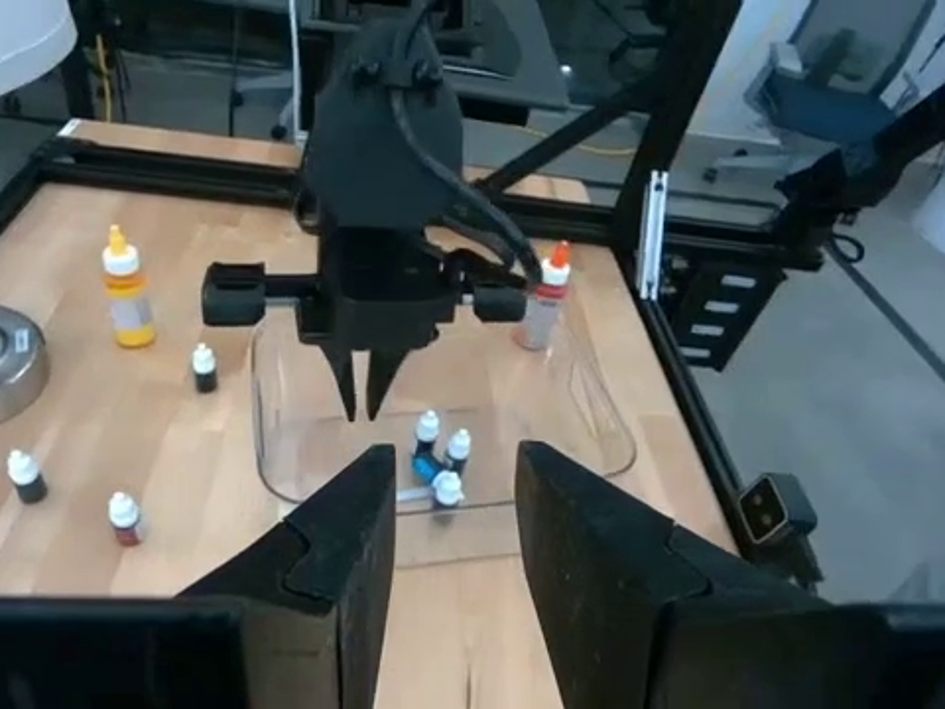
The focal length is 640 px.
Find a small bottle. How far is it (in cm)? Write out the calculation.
Location: (126, 282)
Endpoints: (114, 225), (137, 345)
Span in pixels = sqrt((137 - 114)^2 + (345 - 225)^2) = 122 px
Physical span: about 10.9 cm
Depth = focal length * physical span / span in pixels = 640 * 10.9 / 122 = 57.2 cm
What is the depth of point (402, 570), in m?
0.47
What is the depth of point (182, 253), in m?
0.71
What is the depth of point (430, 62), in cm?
24.9
